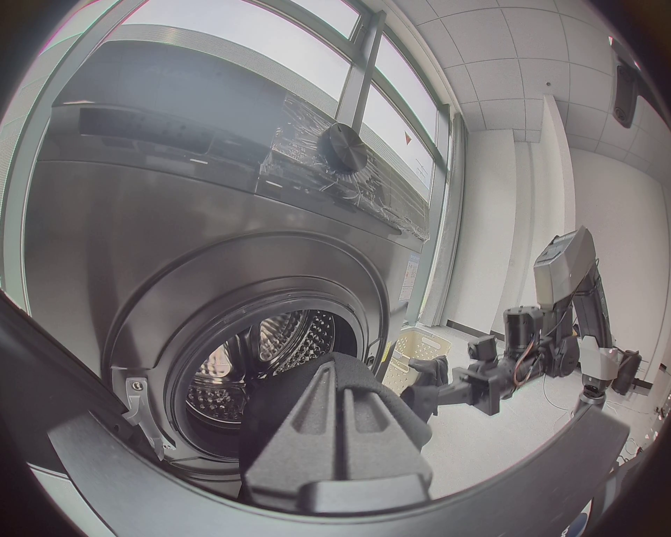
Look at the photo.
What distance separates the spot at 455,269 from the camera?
Approximately 2.025 meters.
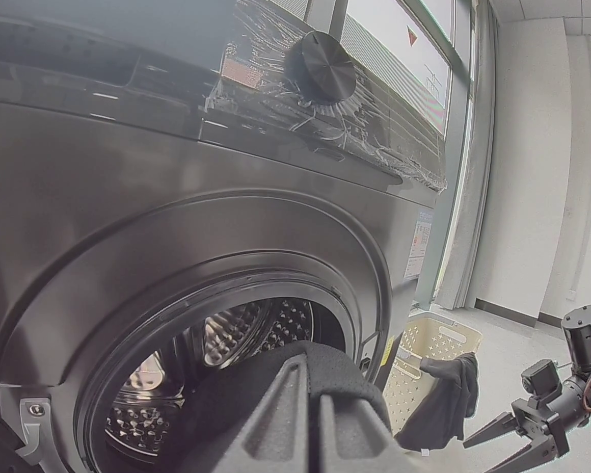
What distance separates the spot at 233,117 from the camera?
Approximately 0.157 meters.
